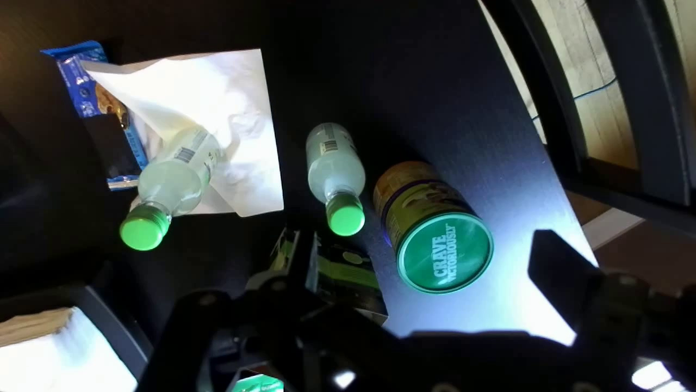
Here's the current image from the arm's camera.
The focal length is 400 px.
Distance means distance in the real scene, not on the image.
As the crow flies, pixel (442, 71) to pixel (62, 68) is 347 mm.
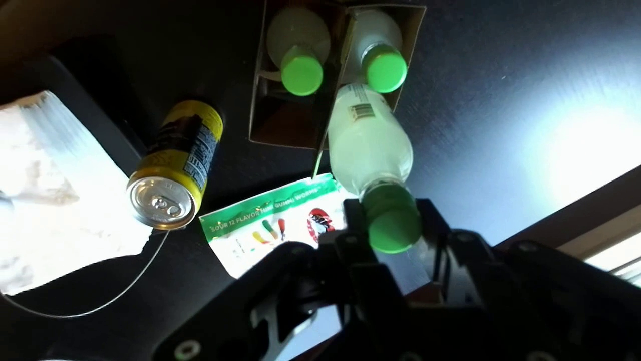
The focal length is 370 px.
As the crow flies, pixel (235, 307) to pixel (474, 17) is 381 mm.
